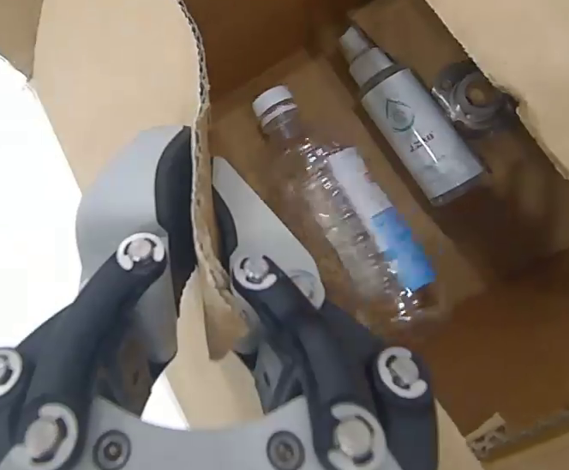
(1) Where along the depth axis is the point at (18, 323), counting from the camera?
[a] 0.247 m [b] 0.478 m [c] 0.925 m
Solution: b
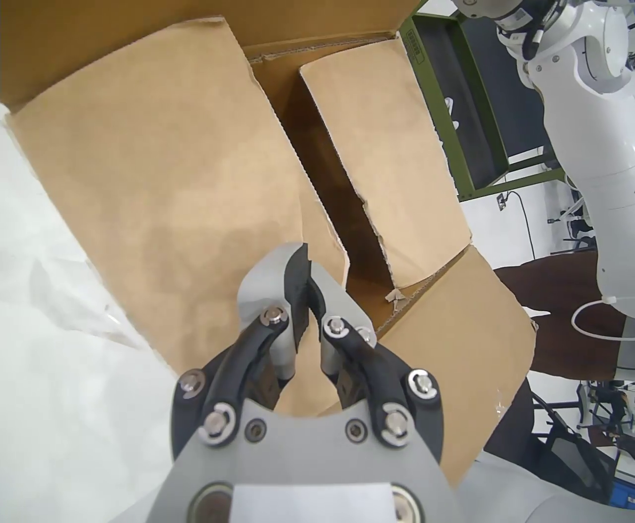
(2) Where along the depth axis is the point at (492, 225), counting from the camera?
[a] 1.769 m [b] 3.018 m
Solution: a
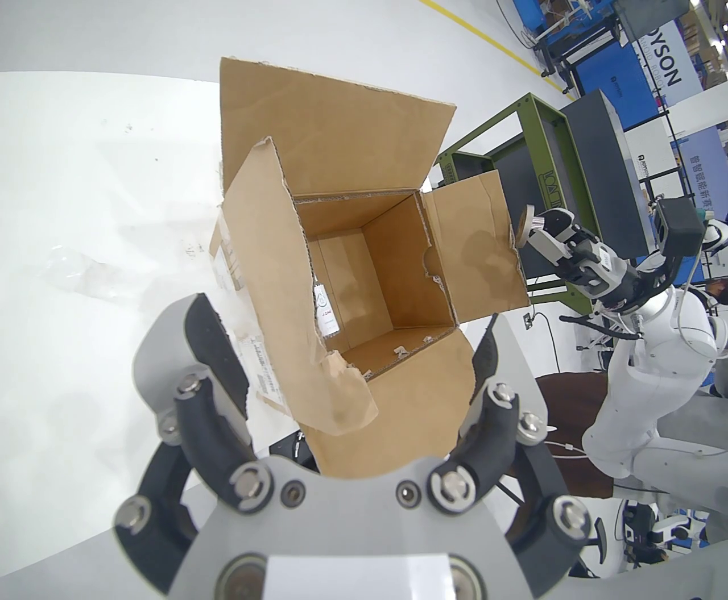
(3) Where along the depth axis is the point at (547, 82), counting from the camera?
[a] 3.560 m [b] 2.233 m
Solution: a
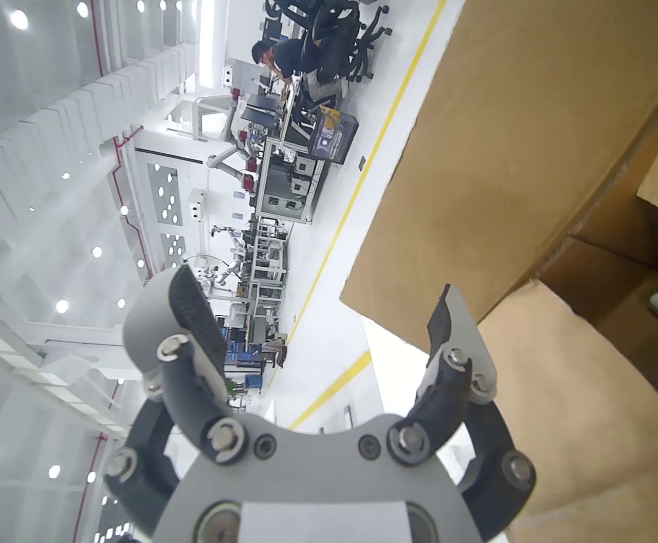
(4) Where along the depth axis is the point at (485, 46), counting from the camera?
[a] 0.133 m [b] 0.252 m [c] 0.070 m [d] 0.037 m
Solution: a
